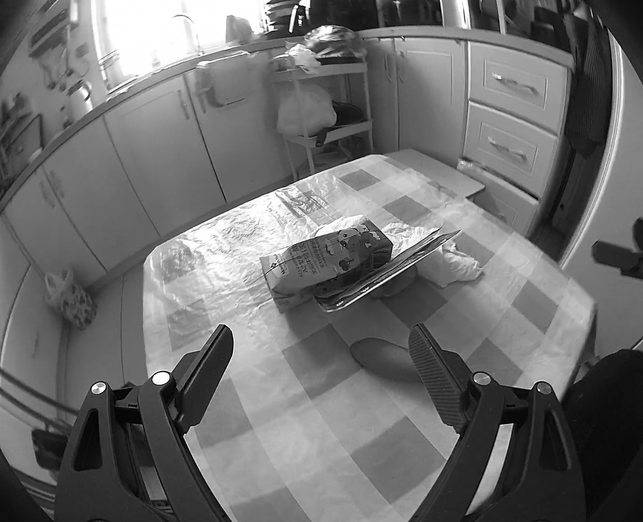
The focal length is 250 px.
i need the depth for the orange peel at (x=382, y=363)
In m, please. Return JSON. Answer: {"answer_m": 0.185}
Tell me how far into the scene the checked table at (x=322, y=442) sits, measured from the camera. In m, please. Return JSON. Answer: {"answer_m": 0.158}
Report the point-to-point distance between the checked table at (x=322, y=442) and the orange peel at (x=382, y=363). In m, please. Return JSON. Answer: {"answer_m": 0.082}
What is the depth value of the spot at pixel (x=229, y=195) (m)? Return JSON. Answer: {"answer_m": 1.103}
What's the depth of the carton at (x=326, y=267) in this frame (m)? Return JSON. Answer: {"answer_m": 0.232}
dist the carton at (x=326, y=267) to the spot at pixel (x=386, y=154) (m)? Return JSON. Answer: {"answer_m": 0.801}
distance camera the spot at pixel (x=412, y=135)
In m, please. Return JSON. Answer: {"answer_m": 0.896}
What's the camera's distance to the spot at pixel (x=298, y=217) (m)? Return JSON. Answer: {"answer_m": 0.367}
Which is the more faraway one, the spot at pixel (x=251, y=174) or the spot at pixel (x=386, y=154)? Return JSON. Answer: {"answer": "spot at pixel (x=251, y=174)"}
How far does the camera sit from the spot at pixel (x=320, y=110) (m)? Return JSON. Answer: {"answer_m": 0.807}
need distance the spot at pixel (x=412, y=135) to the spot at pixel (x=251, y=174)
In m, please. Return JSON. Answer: {"answer_m": 0.745}
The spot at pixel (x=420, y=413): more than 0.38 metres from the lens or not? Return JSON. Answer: {"answer": false}
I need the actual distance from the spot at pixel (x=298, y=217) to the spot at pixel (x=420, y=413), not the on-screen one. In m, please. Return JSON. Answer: {"answer_m": 0.302}
